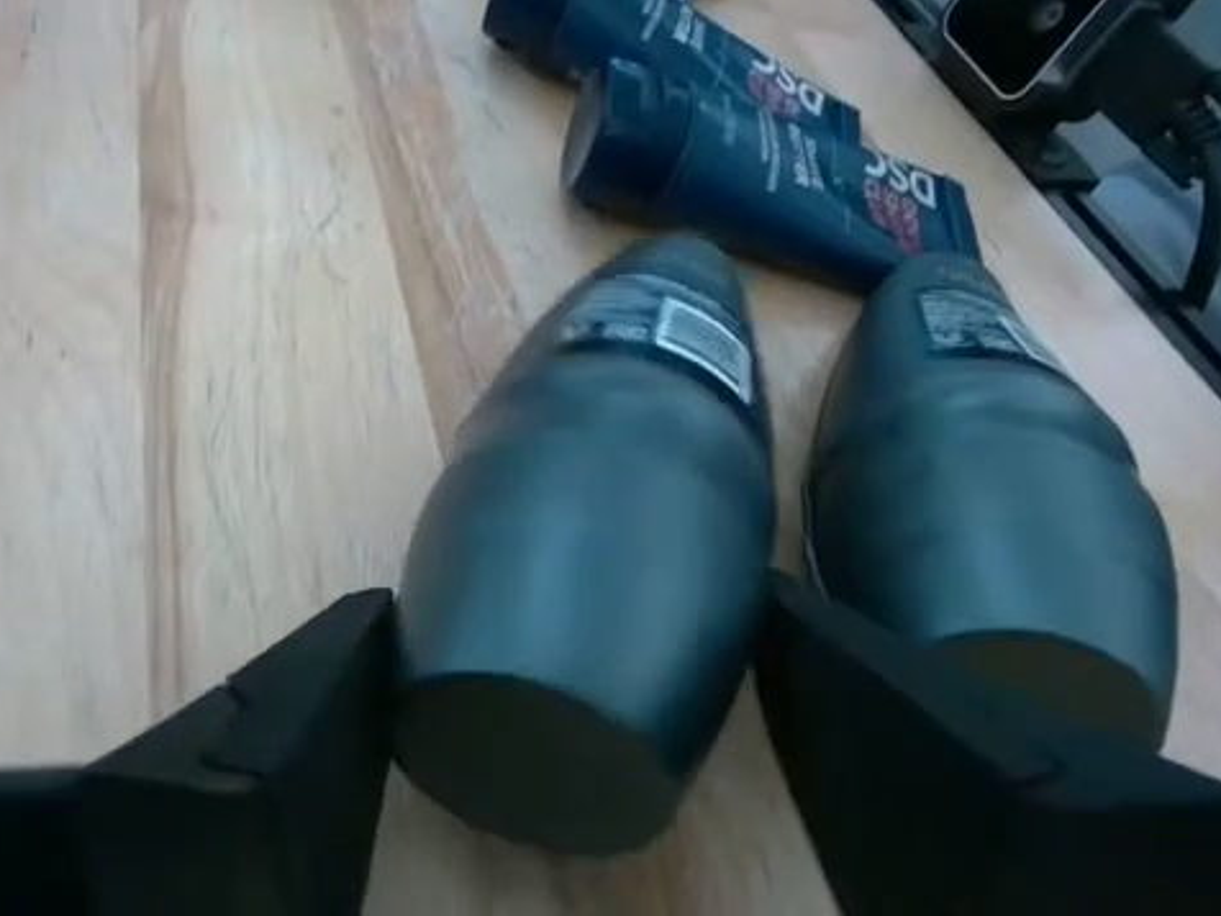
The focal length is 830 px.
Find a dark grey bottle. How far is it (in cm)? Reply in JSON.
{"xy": [598, 522], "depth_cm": 9.1}
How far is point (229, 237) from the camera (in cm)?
16.5
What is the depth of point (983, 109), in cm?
23.8
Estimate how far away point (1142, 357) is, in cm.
20.3
